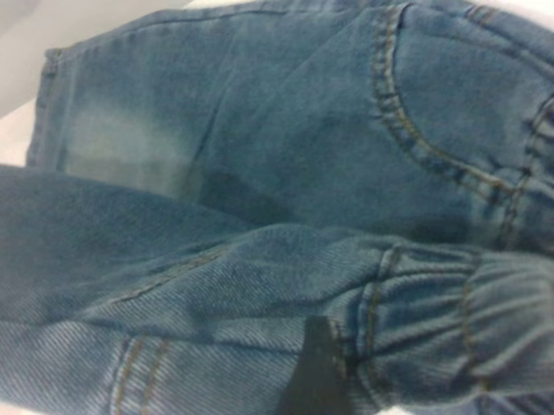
In this image, the depth of the spot at pixel 129,67 is roughly 15 in.
From where the picture was taken, the spot at pixel 225,110 is about 12 in away.
The picture puts the spot at pixel 129,137 at a depth of 14 in.
Of the two, the spot at pixel 212,31 and the spot at pixel 326,110, the one nearest the camera is the spot at pixel 326,110.
